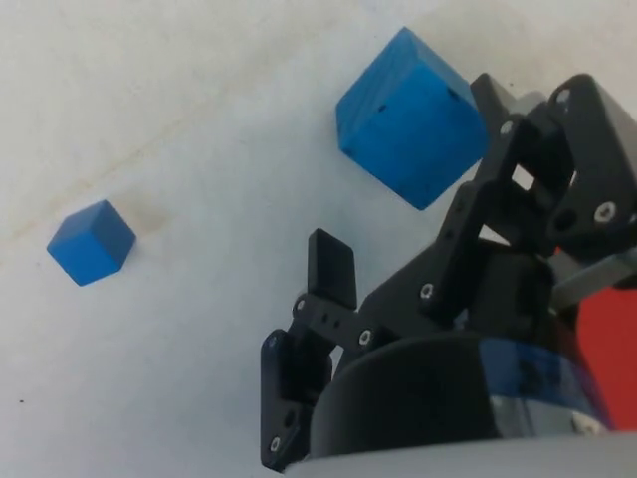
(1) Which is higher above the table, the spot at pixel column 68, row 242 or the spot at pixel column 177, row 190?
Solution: It's the spot at pixel column 68, row 242.
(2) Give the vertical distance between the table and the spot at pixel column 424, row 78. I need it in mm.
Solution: It's 55 millimetres up.
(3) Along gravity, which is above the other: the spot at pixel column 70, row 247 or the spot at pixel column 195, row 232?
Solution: The spot at pixel column 70, row 247 is higher.
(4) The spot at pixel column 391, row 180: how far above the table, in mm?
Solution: Its height is 52 millimetres.
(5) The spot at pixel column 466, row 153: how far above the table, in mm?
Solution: It's 55 millimetres up.
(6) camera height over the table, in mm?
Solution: It's 284 millimetres up.
